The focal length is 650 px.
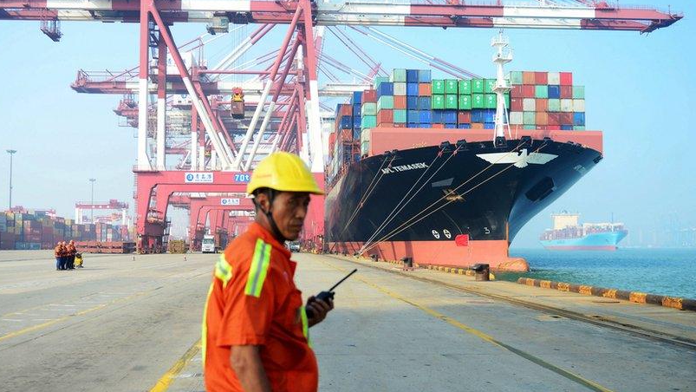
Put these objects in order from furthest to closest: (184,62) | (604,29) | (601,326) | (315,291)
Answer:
(184,62) → (604,29) → (315,291) → (601,326)

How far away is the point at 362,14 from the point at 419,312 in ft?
94.6

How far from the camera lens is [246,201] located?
67.0 m

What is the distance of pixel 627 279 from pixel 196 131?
129 ft

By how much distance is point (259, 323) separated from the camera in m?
2.21

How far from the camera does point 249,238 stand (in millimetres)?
2345

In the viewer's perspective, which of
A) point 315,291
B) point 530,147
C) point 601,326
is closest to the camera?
point 601,326

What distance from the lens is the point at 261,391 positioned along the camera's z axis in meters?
2.21

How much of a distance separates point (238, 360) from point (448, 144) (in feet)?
103

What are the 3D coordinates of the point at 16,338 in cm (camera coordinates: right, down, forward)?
(-448, 192, 866)

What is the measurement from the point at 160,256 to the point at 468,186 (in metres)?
27.7

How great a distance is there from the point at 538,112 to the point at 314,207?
1706cm

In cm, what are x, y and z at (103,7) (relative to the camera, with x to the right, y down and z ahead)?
(-1495, -1153, 3956)

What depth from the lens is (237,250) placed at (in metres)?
2.30

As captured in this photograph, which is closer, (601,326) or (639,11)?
(601,326)

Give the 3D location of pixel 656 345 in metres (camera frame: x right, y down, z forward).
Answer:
(4.04, 1.96, 8.65)

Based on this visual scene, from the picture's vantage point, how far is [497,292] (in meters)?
17.3

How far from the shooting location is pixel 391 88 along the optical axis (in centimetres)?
4241

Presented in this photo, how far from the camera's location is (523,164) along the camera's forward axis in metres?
32.1

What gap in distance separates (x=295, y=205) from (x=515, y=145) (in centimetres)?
3065

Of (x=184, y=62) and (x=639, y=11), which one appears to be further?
(x=184, y=62)

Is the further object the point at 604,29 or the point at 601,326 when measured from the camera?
the point at 604,29

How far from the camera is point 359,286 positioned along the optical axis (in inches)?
734
